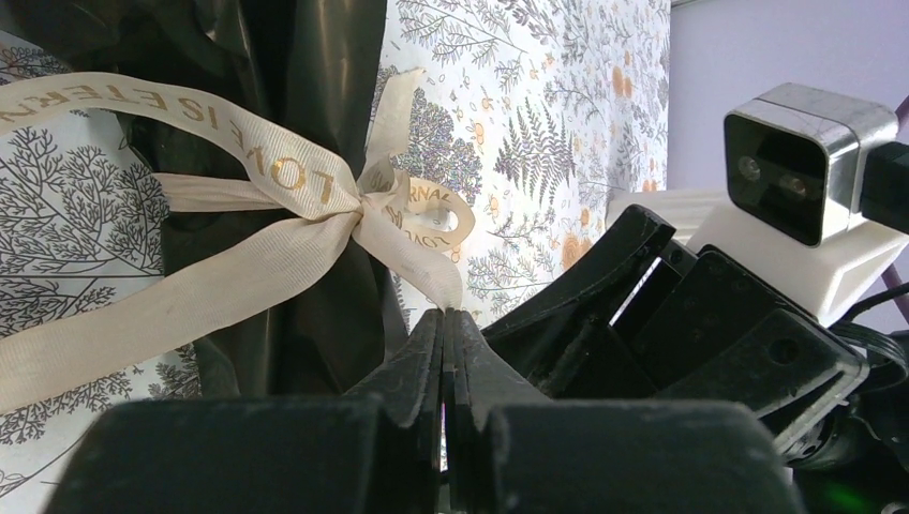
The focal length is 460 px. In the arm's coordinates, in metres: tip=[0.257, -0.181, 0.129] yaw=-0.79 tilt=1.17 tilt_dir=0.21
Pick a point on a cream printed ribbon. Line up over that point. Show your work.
Cream printed ribbon: at (77, 348)
Where the gripper would land: (375, 313)
Offset right in the picture ≈ -0.076 m
Offset up in the picture ≈ -0.010 m
Picture right, in the arm's axes = (cos(yaw), sin(yaw)) = (cos(-0.79), sin(-0.79)) = (0.704, -0.710)
Picture up, in the arm's axes = (-sin(yaw), cos(yaw)) = (0.710, 0.704)
Move = offset right × picture right + offset up × picture up = -0.076 × (0.704, -0.710) + (-0.010) × (0.710, 0.704) = (-0.061, 0.047) m
Goal = tip + move = (0.257, -0.181) + (-0.061, 0.047) = (0.196, -0.134) m
Distance to move = √((-0.061)² + 0.047²) = 0.077 m
Already lined up (within 0.02 m)? 0.077 ≥ 0.02, so no
